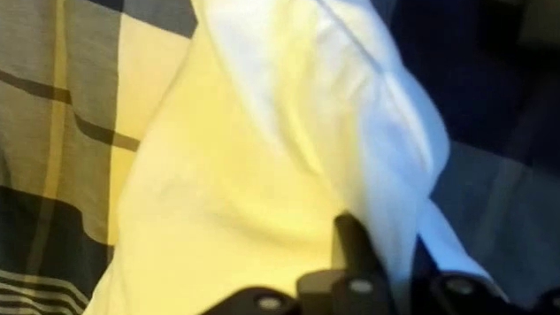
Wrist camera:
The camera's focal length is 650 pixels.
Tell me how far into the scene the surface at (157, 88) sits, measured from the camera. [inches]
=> 14.9 in.
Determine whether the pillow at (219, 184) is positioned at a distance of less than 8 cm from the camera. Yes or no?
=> No.
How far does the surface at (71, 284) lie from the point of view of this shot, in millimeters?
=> 469 mm.
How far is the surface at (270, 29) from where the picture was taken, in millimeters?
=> 181 mm.
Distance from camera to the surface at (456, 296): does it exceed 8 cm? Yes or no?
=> Yes.
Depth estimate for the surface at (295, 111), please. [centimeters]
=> 17.5 cm.
